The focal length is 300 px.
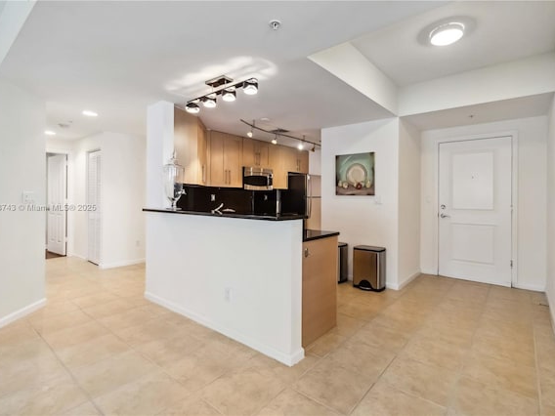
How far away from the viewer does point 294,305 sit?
2.20m

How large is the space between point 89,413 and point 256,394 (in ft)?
3.05

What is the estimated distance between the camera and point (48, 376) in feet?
6.62

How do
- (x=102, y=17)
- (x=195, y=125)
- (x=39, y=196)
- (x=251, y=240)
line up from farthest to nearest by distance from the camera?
(x=195, y=125), (x=39, y=196), (x=251, y=240), (x=102, y=17)

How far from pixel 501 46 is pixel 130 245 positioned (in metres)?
5.89

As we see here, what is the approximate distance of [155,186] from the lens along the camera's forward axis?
3.47 m

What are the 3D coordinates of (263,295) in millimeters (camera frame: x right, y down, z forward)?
(-110, 692, 2350)

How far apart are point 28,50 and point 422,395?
3.60 metres

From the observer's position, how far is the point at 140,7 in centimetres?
170

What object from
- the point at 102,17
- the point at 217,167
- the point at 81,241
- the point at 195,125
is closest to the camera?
the point at 102,17

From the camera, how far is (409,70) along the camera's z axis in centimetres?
332

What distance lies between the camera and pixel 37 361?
7.21 feet

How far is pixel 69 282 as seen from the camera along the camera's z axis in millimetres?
4240

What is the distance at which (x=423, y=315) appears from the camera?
302cm

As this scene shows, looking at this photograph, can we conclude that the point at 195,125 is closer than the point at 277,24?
No

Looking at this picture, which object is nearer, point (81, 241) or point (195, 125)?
point (195, 125)

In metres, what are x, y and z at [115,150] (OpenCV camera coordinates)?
(-2.78, -0.98, 5.18)

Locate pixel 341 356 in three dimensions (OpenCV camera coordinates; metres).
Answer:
(0.49, 1.14, 2.26)

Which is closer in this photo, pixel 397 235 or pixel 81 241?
pixel 397 235

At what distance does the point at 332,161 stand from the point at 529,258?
115 inches

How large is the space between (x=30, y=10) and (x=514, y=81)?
13.6 ft

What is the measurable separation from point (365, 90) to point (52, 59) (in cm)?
275

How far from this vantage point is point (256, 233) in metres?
2.39
